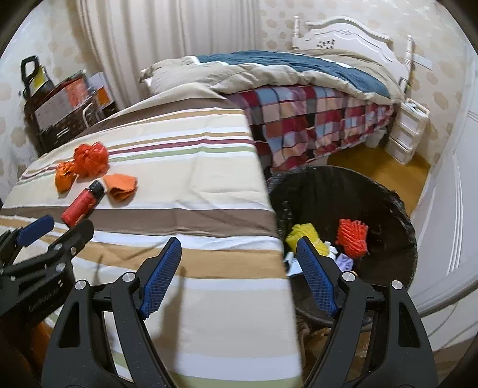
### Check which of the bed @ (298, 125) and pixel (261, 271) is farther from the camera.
Farther: the bed @ (298, 125)

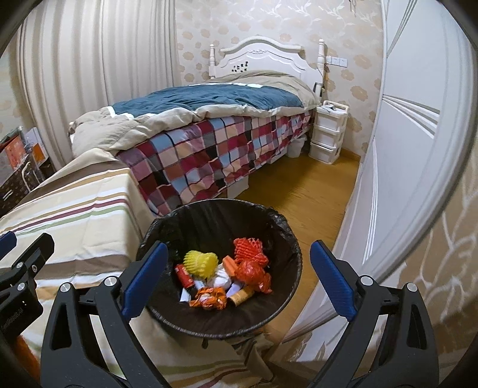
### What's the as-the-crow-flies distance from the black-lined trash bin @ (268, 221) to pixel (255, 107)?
706 mm

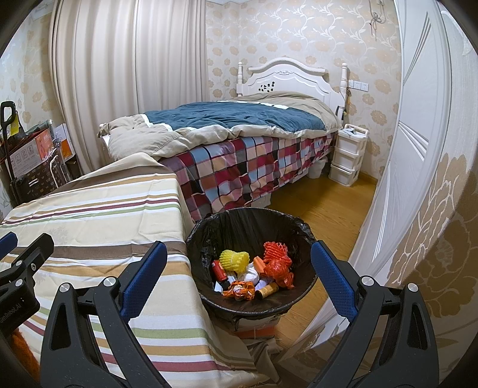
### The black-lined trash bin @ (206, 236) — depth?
I'd say 404 mm.

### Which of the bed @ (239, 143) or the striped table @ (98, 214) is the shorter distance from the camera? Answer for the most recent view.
The closer one is the striped table.

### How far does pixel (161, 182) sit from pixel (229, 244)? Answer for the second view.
~358 mm

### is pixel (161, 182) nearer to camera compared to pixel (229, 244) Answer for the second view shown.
No.

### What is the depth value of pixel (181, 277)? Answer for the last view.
About 213 mm.

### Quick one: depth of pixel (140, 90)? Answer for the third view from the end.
Its depth is about 1533 mm.

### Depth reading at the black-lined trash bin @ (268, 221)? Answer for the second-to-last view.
Around 347 mm.

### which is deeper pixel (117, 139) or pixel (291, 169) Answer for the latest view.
Pixel (291, 169) is deeper.

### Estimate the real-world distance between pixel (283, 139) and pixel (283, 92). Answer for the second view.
Estimated: 362 mm.

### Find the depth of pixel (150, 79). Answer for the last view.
1689 mm from the camera.

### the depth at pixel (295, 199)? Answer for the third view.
I'd estimate 1467 mm.

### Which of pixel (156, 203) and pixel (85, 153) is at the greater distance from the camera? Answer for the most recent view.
Pixel (85, 153) lies farther out.

